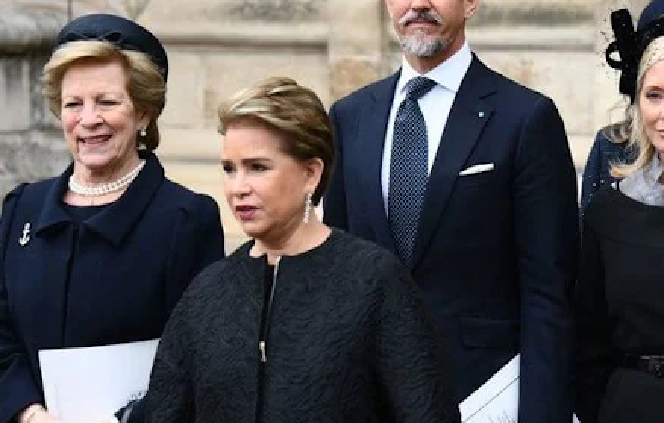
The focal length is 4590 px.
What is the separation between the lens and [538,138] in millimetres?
9918

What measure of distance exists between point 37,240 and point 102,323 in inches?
11.2

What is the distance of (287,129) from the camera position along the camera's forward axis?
813 centimetres

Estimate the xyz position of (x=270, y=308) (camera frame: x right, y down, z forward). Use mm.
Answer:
(-109, 173, 8174)

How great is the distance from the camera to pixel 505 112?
1000cm

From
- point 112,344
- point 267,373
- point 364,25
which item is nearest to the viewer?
point 267,373

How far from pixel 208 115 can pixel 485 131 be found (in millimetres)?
8746

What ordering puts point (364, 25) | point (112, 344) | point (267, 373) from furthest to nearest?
point (364, 25) → point (112, 344) → point (267, 373)

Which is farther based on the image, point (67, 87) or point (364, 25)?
point (364, 25)

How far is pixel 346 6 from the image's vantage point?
17721 millimetres

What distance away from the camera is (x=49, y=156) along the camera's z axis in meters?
17.9

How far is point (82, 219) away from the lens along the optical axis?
31.7 ft

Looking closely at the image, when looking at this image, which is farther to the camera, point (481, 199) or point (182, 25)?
point (182, 25)

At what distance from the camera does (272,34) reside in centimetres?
1838

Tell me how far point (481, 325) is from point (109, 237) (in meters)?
0.86

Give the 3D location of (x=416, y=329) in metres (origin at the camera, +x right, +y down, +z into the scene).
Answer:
(0.15, 0.21, 8.03)

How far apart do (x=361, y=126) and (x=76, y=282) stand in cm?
90

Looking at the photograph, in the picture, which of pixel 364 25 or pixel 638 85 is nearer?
pixel 638 85

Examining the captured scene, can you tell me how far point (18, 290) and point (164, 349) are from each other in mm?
1365

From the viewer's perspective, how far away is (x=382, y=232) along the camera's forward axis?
32.6ft

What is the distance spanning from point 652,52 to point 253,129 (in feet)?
6.32

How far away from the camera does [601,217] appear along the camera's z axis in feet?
32.7

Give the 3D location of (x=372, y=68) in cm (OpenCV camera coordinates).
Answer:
(15, -55, 1769)
